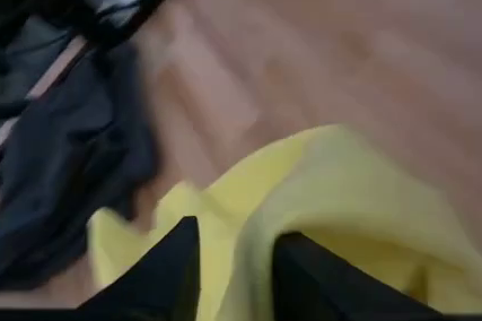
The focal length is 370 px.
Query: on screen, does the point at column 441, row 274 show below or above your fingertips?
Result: In the picture, the point at column 441, row 274 is below the fingertips.
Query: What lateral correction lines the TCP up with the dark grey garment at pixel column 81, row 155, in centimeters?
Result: It's 12.5 cm left.
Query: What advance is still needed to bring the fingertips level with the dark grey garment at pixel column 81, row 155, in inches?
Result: 10.0 in forward.
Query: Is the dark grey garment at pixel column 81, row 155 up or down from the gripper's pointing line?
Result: It's down in the gripper's frame.
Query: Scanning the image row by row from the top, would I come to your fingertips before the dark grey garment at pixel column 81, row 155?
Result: No.
